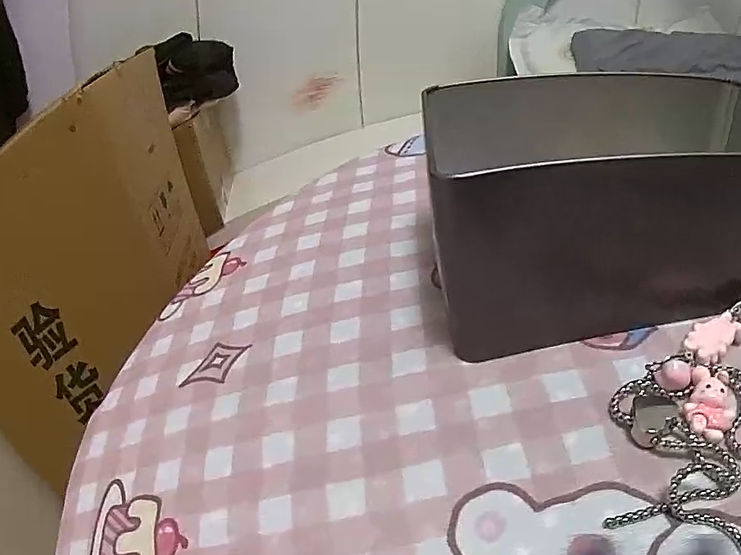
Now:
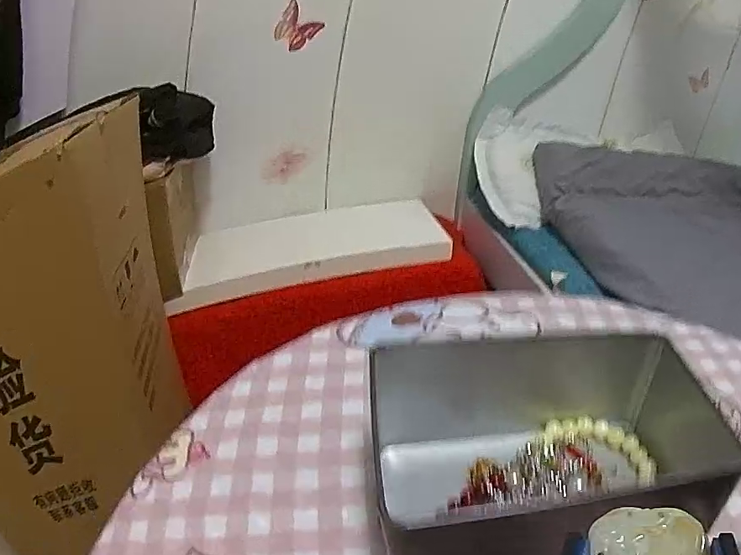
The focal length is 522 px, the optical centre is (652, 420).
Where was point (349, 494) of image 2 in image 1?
[400, 262]
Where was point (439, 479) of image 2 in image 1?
hidden
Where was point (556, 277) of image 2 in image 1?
hidden
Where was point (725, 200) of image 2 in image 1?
out of view
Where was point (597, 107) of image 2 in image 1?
out of view
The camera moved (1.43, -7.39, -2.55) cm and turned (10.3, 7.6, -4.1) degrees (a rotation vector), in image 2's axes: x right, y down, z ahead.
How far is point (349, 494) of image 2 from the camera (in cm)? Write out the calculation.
In image 1: (400, 262)
Lens distortion: too large to triangulate
Depth by eye ≈ 21.0 cm
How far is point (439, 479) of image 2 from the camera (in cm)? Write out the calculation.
In image 1: hidden, so can't triangulate
Depth by eye ≈ 23.2 cm
